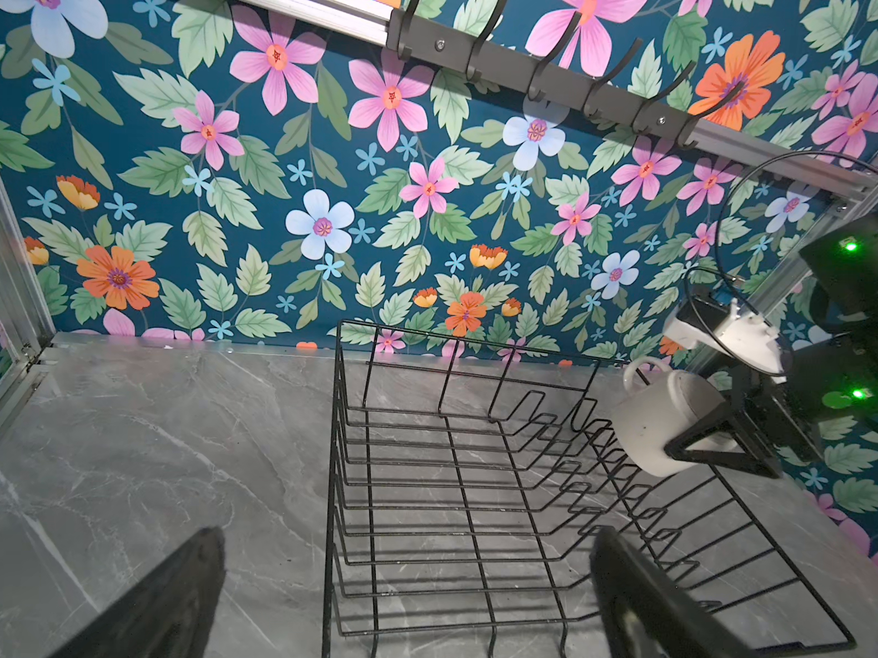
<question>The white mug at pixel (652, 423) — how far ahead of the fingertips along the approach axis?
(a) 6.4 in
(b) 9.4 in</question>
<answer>b</answer>
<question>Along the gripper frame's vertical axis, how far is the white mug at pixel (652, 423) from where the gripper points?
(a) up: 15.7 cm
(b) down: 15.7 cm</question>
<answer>b</answer>
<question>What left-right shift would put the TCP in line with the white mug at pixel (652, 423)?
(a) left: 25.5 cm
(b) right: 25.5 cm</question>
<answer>b</answer>
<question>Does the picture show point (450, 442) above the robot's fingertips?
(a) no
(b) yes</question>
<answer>b</answer>
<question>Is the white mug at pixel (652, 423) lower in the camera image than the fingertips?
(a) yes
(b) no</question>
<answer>b</answer>
